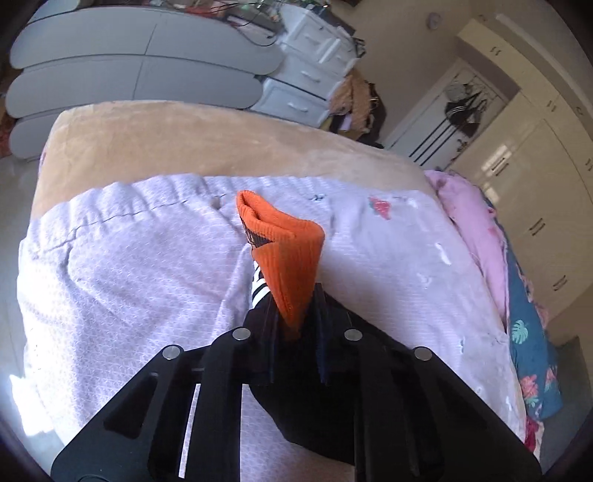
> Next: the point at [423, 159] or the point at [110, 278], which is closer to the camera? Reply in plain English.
The point at [110, 278], I think.
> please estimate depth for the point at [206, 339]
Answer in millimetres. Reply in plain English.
I'd say 127 millimeters.
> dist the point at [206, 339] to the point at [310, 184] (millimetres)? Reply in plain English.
My estimate is 228 millimeters.
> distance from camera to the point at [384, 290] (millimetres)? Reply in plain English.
Somewhere near 251 millimeters.
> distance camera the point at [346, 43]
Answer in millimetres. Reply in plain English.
It's roughly 907 millimeters from the lens.
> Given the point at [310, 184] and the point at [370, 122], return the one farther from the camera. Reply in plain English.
The point at [370, 122], I'd say.
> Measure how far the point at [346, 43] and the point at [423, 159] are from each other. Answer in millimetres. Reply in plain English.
Roughly 2381 millimeters in a straight line.
